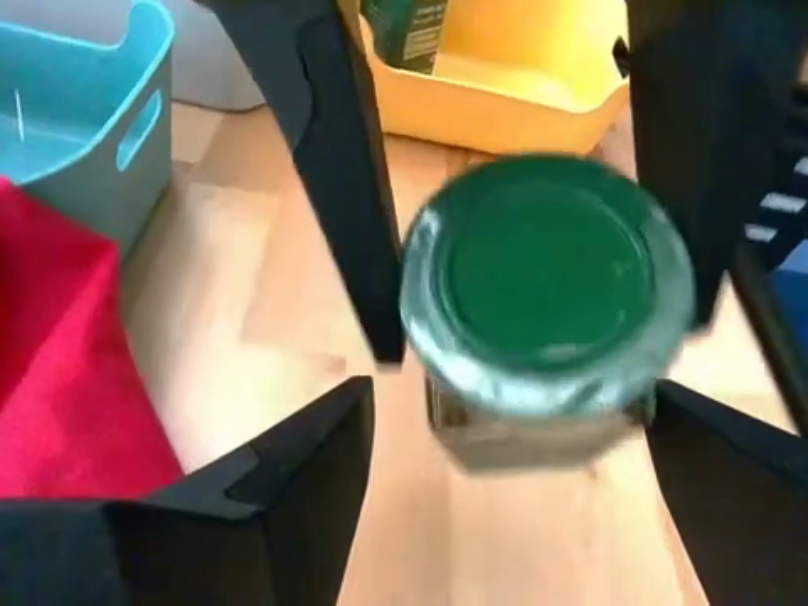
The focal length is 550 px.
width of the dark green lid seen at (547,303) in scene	1.6 inches
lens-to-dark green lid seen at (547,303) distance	3.1 inches
